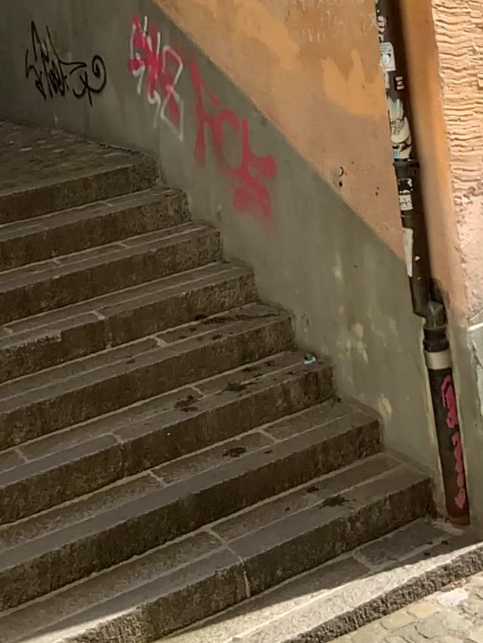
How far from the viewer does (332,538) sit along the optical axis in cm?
452

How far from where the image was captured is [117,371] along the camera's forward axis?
503 cm

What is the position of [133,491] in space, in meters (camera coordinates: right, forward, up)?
(-0.43, 4.52, -0.66)

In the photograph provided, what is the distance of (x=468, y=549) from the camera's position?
14.6ft

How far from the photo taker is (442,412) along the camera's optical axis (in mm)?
4489

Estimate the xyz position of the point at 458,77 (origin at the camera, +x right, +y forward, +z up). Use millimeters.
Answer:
(796, 4034, 891)

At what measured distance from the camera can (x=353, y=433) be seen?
16.2 ft

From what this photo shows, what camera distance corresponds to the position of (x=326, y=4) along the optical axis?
4.38m

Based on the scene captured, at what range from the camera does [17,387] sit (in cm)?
488

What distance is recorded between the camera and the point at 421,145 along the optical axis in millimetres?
4056

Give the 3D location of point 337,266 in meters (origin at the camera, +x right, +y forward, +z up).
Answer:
(0.41, 4.80, 0.24)

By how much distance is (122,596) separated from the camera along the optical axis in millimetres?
4171
